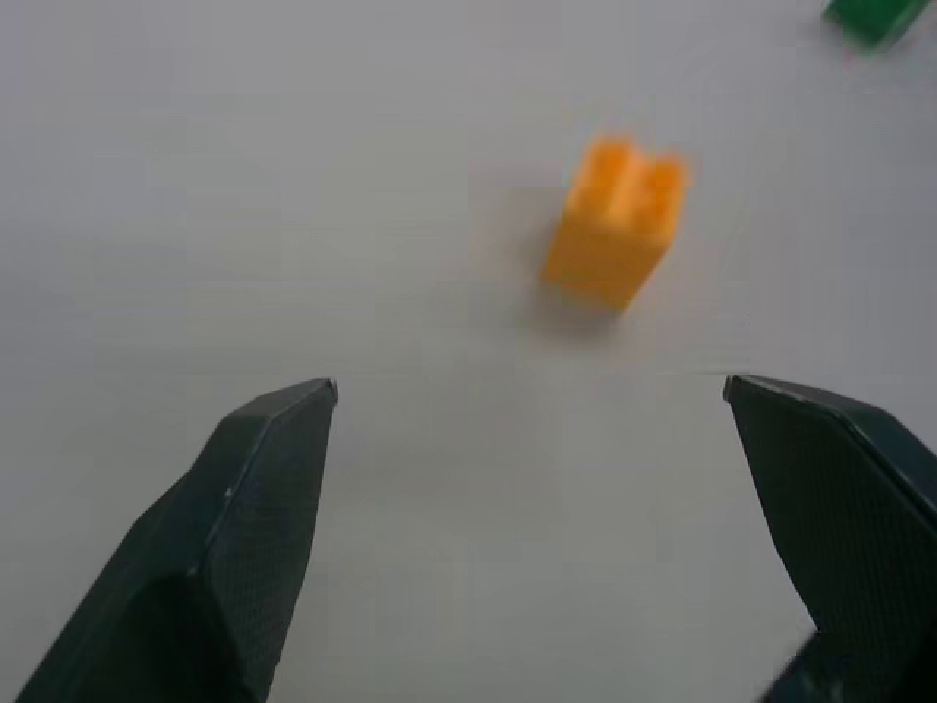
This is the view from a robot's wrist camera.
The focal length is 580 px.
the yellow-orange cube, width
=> 1.1 inches
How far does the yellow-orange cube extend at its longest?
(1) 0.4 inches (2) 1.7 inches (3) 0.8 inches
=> 2
